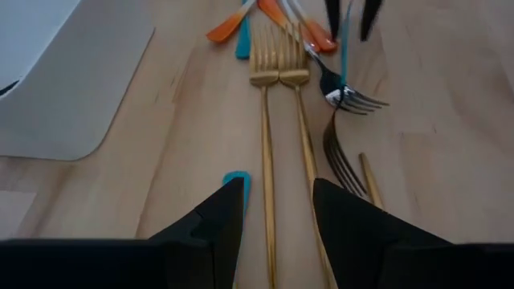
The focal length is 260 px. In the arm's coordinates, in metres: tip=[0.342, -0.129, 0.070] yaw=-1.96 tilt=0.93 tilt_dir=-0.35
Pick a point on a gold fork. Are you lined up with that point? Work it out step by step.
Gold fork: pixel (263, 52)
Spot straight below the gripper: (281, 236)
Offset right in the image ≈ -0.009 m
Offset up in the image ≈ 0.170 m
Image right, in the arm's axes = (cos(yaw), sin(yaw)) = (cos(-1.96), sin(-1.96)) = (-0.379, -0.925)
Image up, in the arm's axes = (-sin(yaw), cos(yaw)) = (0.925, -0.379)
Move = offset right · image right + offset up · image up = -0.009 · (-0.379, -0.925) + 0.170 · (0.925, -0.379) = (0.161, -0.056) m
New position = tip + move = (0.342, -0.129) + (0.161, -0.056) = (0.503, -0.185) m
Distance to move = √(0.161² + (-0.056)²) = 0.170 m
Lined up (within 0.02 m)? 0.170 ≥ 0.02, so no
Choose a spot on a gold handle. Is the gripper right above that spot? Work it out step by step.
Gold handle: pixel (267, 133)
Spot straight below the gripper: (281, 236)
Offset right in the image ≈ -0.008 m
Offset up in the image ≈ 0.078 m
Image right, in the arm's axes = (cos(yaw), sin(yaw)) = (cos(-1.96), sin(-1.96)) = (-0.379, -0.925)
Image up, in the arm's axes = (-sin(yaw), cos(yaw)) = (0.925, -0.379)
Move = offset right · image right + offset up · image up = -0.008 · (-0.379, -0.925) + 0.078 · (0.925, -0.379) = (0.075, -0.022) m
New position = tip + move = (0.342, -0.129) + (0.075, -0.022) = (0.417, -0.151) m
Distance to move = √(0.075² + (-0.022)²) = 0.078 m
Lined up (within 0.02 m)? 0.078 ≥ 0.02, so no
